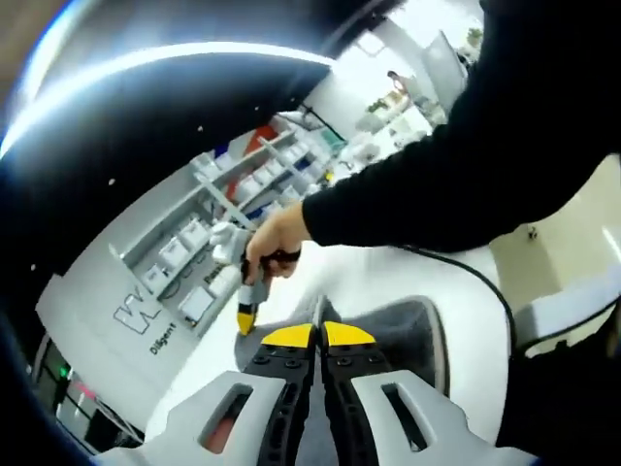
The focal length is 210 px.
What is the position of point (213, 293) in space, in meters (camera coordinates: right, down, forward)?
(-1.193, 0.731, 2.174)

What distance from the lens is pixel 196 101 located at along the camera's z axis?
208.4cm

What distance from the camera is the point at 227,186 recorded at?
3.274 metres

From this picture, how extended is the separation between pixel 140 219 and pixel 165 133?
125.7 cm

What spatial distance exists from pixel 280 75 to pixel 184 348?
4.847m

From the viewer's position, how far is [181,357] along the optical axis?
178.4 centimetres

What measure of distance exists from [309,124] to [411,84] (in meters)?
2.374

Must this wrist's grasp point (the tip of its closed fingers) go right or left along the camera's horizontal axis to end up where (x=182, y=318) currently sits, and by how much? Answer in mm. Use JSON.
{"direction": "left", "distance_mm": 1519}

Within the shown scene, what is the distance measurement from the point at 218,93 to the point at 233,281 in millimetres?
2775

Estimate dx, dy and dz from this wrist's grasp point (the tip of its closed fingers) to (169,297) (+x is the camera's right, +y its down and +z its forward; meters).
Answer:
(-1.851, 0.785, 1.942)

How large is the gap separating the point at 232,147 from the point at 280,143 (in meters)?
1.021

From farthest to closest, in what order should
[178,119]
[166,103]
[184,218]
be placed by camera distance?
[184,218] → [178,119] → [166,103]

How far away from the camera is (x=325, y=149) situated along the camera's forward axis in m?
4.914

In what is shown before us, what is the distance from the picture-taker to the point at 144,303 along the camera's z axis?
179.1 cm

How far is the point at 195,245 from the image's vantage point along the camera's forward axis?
6.606 feet

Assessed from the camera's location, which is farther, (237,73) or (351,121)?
(351,121)

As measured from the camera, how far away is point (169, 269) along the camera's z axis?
1.769 m

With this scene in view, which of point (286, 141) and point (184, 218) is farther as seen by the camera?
point (286, 141)

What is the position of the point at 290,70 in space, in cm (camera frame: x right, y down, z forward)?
(-49.1, -334.6, 329.1)

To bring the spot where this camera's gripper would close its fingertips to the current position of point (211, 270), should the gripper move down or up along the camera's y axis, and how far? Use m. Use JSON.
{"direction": "down", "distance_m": 0.482}

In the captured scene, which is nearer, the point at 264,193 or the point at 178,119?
the point at 178,119

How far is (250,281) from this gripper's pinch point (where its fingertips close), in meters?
0.227

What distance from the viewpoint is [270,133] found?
4.450 meters

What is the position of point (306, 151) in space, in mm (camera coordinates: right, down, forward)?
(-169, -1658, 4052)

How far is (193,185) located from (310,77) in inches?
149.92

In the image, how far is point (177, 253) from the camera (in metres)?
1.837

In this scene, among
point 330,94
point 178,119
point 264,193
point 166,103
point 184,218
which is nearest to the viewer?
point 166,103
